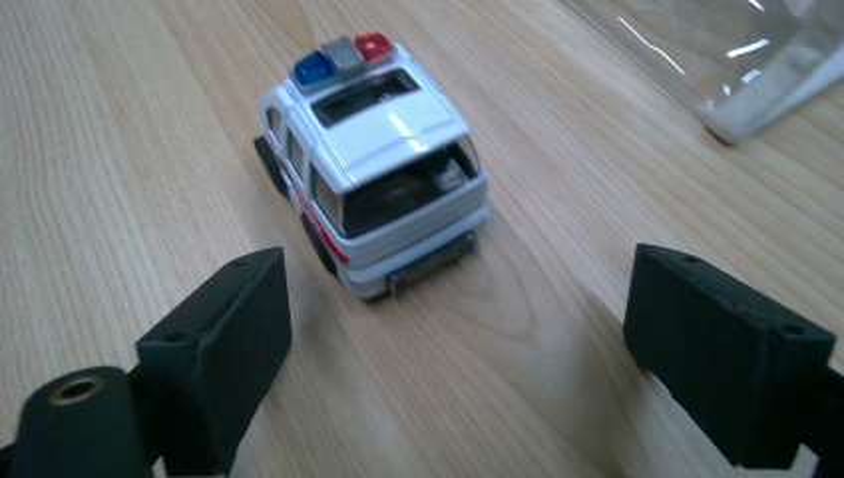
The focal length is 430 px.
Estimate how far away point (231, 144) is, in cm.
13.2
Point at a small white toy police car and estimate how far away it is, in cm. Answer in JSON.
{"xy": [373, 164], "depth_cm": 7.9}
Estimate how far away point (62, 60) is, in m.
0.152
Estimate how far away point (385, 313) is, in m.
0.106
